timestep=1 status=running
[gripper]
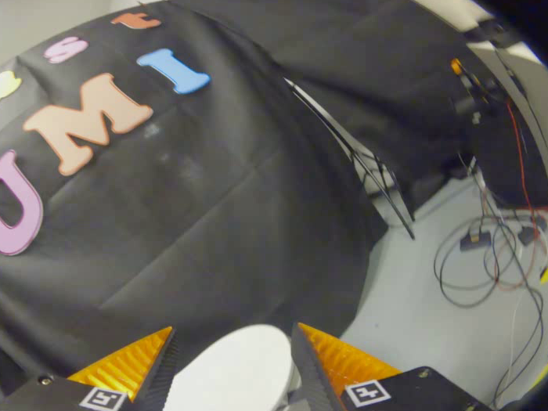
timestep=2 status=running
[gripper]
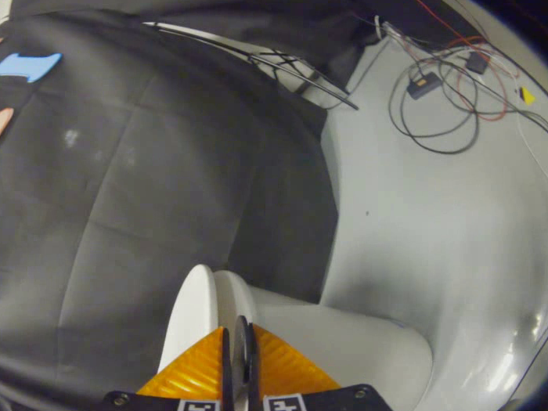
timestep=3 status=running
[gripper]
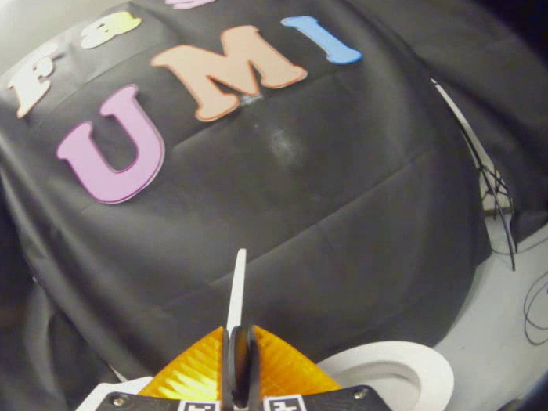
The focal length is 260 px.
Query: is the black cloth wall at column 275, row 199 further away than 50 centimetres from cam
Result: Yep.
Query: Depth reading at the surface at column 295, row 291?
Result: From the viewpoint of this photo, the surface at column 295, row 291 is 65.9 centimetres away.
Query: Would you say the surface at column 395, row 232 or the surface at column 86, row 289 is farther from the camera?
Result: Of the surface at column 395, row 232 and the surface at column 86, row 289, the camera is farther from the surface at column 395, row 232.
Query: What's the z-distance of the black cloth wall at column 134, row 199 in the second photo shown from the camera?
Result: The black cloth wall at column 134, row 199 in the second photo shown is at a depth of 58.2 centimetres.
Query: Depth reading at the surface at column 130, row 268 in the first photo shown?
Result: The range from the camera to the surface at column 130, row 268 in the first photo shown is 64.5 centimetres.
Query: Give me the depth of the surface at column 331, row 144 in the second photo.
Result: Along the camera's viewing axis, the surface at column 331, row 144 in the second photo is 105.1 centimetres out.
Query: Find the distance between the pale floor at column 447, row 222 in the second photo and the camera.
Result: The photo places the pale floor at column 447, row 222 in the second photo at a depth of 46.4 centimetres.
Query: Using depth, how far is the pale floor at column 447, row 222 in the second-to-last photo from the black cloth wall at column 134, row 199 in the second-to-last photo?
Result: A string stretched from the pale floor at column 447, row 222 in the second-to-last photo to the black cloth wall at column 134, row 199 in the second-to-last photo would measure 74.1 centimetres.
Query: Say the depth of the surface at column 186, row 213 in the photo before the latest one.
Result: As far as I can tell, the surface at column 186, row 213 in the photo before the latest one is 63.6 centimetres from the camera.
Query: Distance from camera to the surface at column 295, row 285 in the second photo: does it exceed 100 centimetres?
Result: Nope.
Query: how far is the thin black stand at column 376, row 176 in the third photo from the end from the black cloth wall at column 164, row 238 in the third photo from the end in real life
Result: distance from the black cloth wall at column 164, row 238 in the third photo from the end to the thin black stand at column 376, row 176 in the third photo from the end is roughly 96.5 centimetres
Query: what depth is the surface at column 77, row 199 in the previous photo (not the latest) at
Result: The surface at column 77, row 199 in the previous photo (not the latest) is at a depth of 51.2 centimetres.
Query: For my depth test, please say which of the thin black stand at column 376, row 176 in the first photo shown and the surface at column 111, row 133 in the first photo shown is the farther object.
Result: For the thin black stand at column 376, row 176 in the first photo shown versus the surface at column 111, row 133 in the first photo shown, the deeper object is the thin black stand at column 376, row 176 in the first photo shown.
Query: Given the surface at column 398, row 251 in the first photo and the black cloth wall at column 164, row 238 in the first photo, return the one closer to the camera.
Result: Looking at the surface at column 398, row 251 in the first photo and the black cloth wall at column 164, row 238 in the first photo, what sits nearer the lens is the black cloth wall at column 164, row 238 in the first photo.
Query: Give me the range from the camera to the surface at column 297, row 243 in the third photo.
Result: Relative to the camera, the surface at column 297, row 243 in the third photo sits at a depth of 66.6 centimetres.
